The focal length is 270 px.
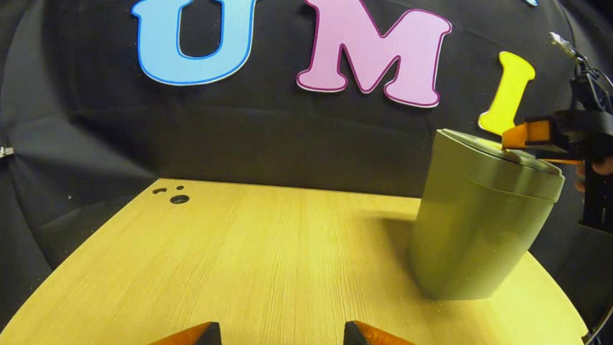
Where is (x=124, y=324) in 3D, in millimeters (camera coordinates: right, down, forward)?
(-264, 242, 251)

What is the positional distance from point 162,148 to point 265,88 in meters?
0.349

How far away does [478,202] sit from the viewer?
0.300 meters

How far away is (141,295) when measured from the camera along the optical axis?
31.6 centimetres

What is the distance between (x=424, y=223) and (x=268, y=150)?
0.436m

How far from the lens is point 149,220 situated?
533mm

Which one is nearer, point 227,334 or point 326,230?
point 227,334

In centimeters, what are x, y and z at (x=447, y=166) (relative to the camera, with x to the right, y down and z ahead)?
(22.7, -1.8, 37.9)

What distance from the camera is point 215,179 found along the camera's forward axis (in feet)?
2.417

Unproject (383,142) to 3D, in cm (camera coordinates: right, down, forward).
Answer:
(20.7, -9.6, 68.0)

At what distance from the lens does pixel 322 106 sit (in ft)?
2.065

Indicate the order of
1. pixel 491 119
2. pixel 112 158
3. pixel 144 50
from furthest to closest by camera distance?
pixel 112 158, pixel 491 119, pixel 144 50

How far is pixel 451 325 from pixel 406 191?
0.498 metres

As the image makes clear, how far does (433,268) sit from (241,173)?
1.826 ft

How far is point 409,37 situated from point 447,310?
26.31 inches

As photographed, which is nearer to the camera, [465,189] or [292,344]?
[292,344]

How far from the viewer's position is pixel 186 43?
51.9 cm

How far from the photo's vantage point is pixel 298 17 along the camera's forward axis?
0.521 m

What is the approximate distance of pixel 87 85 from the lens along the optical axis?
1.694 ft

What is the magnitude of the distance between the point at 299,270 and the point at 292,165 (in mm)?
356

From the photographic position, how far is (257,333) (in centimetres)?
29.3

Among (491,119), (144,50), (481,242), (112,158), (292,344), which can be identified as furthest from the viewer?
(112,158)

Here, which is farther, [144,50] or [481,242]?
[144,50]
